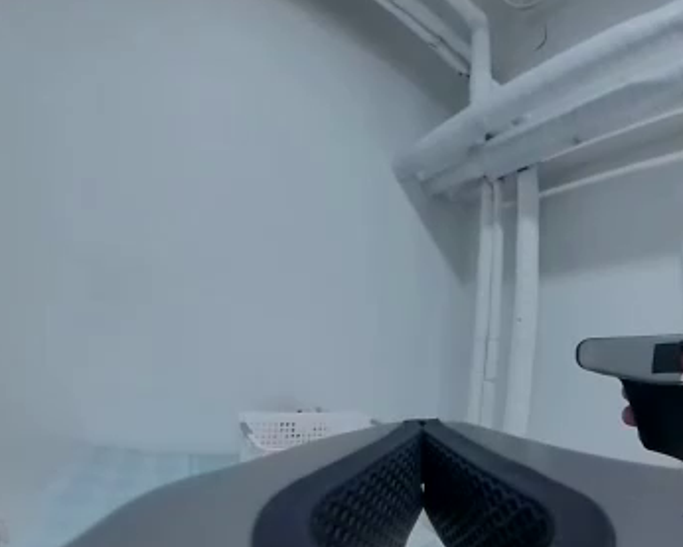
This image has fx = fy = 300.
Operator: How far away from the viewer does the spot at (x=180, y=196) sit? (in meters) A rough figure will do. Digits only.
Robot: 0.97
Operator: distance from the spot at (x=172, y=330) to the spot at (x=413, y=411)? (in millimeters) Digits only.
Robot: 1020
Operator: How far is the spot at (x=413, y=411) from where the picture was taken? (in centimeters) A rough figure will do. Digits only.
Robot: 126
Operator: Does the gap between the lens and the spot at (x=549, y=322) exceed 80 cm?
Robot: Yes
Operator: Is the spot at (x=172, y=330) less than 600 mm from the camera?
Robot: No
